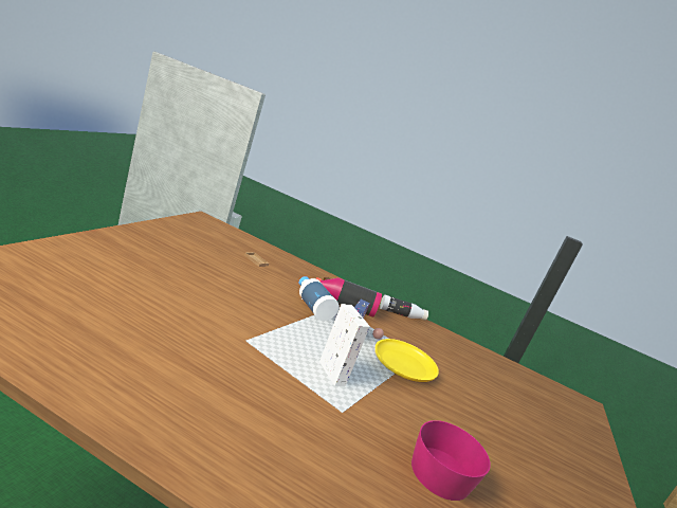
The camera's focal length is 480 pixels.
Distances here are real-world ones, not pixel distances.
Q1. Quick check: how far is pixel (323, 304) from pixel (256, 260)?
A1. 13.0 inches

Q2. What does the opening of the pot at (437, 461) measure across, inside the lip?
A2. 4.8 inches

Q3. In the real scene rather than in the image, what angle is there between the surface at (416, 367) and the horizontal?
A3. 0°

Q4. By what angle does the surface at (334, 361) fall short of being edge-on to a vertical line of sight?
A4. 0°

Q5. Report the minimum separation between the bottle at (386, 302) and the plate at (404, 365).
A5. 7.4 inches

